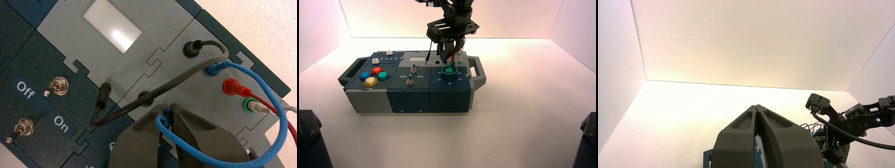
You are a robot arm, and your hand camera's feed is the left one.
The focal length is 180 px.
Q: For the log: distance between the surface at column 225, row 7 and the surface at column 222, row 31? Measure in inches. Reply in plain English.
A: Approximately 3.7 inches.
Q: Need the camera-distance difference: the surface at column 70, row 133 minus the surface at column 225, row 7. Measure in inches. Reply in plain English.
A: Just about -1.8 inches.
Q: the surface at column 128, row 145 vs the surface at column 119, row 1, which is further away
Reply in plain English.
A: The surface at column 119, row 1 is farther.
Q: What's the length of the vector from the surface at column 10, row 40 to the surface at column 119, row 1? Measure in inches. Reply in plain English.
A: It's about 4.2 inches.
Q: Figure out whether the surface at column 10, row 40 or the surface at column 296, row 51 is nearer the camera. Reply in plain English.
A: It's the surface at column 10, row 40.
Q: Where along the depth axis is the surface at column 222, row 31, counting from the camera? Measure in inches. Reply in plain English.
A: 5.6 inches, roughly.
